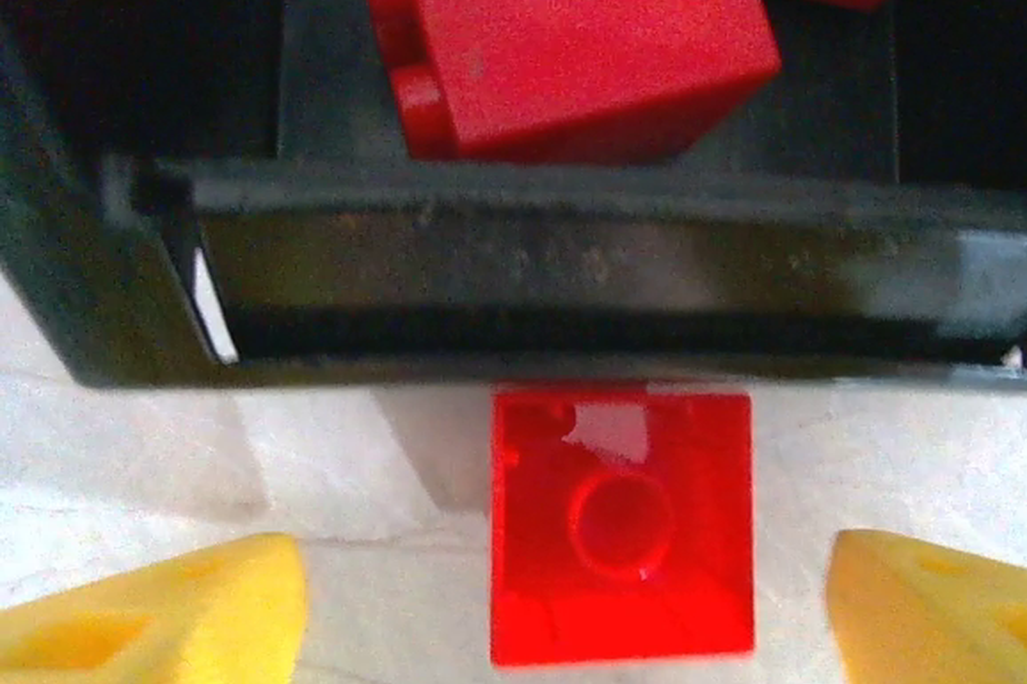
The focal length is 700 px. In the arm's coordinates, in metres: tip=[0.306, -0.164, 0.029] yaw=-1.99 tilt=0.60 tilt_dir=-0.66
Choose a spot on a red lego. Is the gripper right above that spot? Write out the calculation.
Red lego: pixel (620, 549)
Going straight down, the gripper lands at: (564, 569)
Error right in the picture: about 0.005 m
Error up in the picture: about 0.004 m
Picture right, in the arm's axes = (cos(yaw), sin(yaw)) = (cos(-1.99), sin(-1.99)) = (-0.407, -0.913)
Picture up, in the arm's axes = (-sin(yaw), cos(yaw)) = (0.913, -0.407)
Move = error right * picture right + error up * picture up = 0.005 * (-0.407, -0.913) + 0.004 * (0.913, -0.407) = (0.002, -0.006) m
New position = tip + move = (0.306, -0.164) + (0.002, -0.006) = (0.308, -0.170) m
Length of the move = sqrt(0.002^2 + (-0.006)^2) = 0.006 m
Lined up (within 0.02 m)? 0.006 < 0.02, so yes
